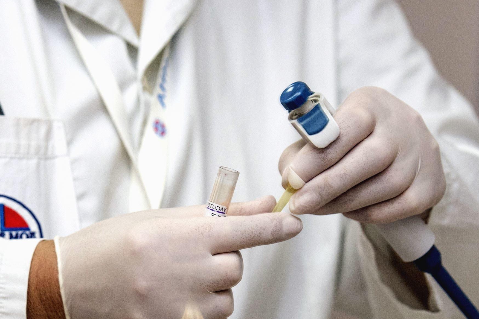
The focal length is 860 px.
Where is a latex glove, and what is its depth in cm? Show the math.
Pixel: (161, 275)
Endpoints: (65, 307), (301, 226)
Apparent span = sqrt((301 - 65)^2 + (307 - 226)^2) = 250 px
Actual span ≈ 16.9 cm
Depth = focal length * actual span / apparent span = 860 * 16.9 / 250 = 58.1 cm
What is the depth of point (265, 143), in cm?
78.7
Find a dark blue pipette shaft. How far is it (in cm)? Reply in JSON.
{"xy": [456, 294], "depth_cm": 66.8}
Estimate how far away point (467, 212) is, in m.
0.755
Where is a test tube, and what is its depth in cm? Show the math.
Pixel: (221, 192)
Endpoints: (213, 216), (230, 168)
Apparent span = sqrt((230 - 213)^2 + (216 - 168)^2) = 51 px
Actual span ≈ 3.5 cm
Depth = focal length * actual span / apparent span = 860 * 3.5 / 51 = 59.0 cm
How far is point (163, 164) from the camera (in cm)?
70.0
